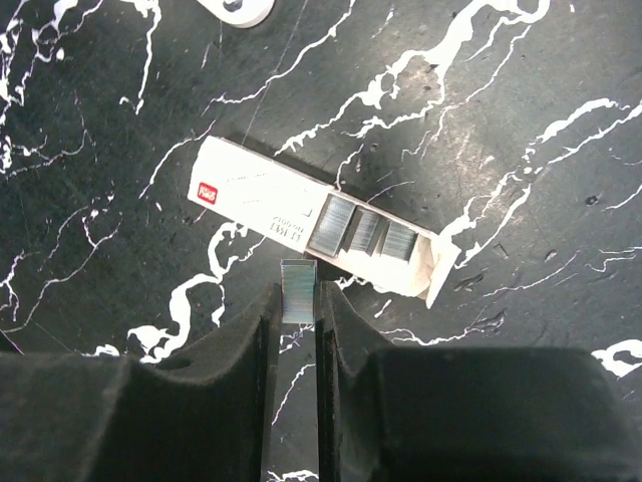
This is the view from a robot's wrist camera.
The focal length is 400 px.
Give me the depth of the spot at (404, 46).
152 mm
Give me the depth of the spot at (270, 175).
156 mm
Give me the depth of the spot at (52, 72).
180 mm
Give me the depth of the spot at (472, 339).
179 mm
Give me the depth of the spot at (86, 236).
200 mm
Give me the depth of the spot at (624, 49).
140 mm
